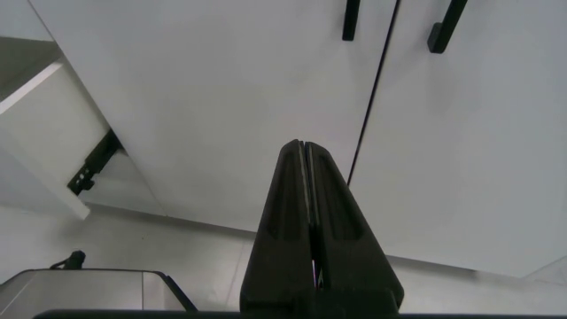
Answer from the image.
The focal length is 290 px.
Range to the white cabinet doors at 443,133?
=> The white cabinet doors at 443,133 sits about 40 cm away.
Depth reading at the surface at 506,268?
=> That's 63 cm.
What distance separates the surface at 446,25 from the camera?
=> That's 27 cm.
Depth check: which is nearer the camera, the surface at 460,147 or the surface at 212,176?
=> The surface at 460,147 is closest.
